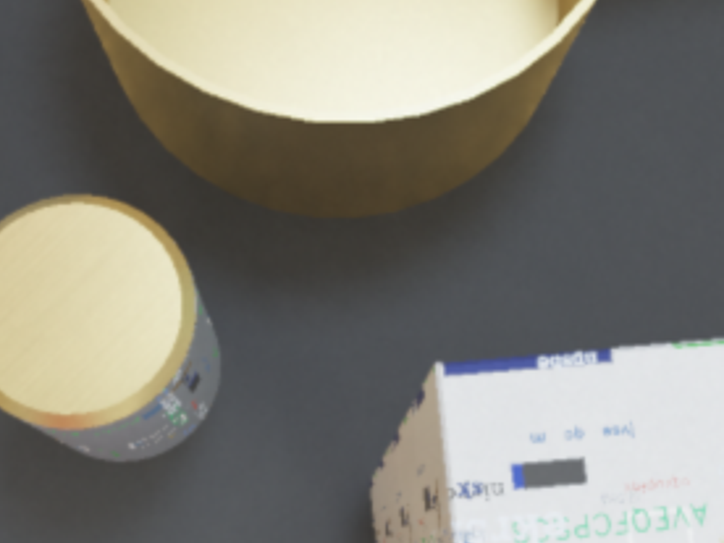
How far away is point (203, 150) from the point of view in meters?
0.465

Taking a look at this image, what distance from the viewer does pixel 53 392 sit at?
14.66 inches

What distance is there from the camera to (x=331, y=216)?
0.503 metres

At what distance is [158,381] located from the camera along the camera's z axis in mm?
376

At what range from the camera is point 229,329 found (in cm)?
49.1
